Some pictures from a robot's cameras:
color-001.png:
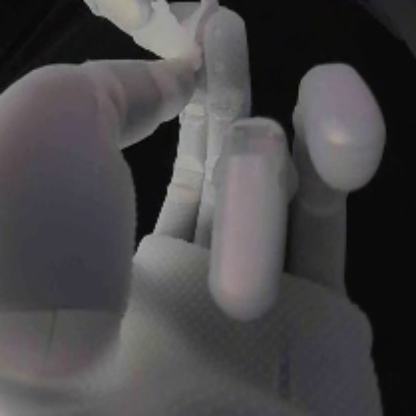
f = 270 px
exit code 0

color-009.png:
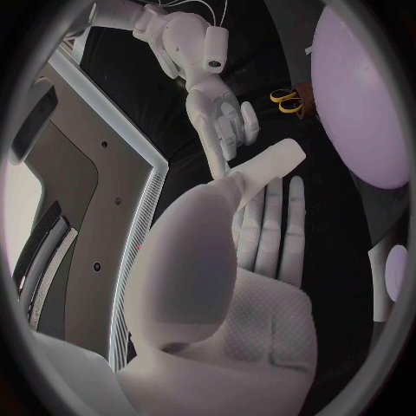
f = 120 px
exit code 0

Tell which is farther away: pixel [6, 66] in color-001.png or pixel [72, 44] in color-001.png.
pixel [6, 66] in color-001.png
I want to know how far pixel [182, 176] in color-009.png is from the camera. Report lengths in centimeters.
118.3
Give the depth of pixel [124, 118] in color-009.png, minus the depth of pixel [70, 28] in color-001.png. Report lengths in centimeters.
19.0
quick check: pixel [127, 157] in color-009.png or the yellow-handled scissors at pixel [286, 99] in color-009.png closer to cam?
yellow-handled scissors at pixel [286, 99] in color-009.png
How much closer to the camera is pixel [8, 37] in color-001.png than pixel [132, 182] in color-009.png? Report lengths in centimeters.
27.8
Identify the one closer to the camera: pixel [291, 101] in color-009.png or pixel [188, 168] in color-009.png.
pixel [291, 101] in color-009.png
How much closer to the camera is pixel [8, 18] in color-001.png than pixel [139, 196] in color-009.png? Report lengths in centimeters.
42.6
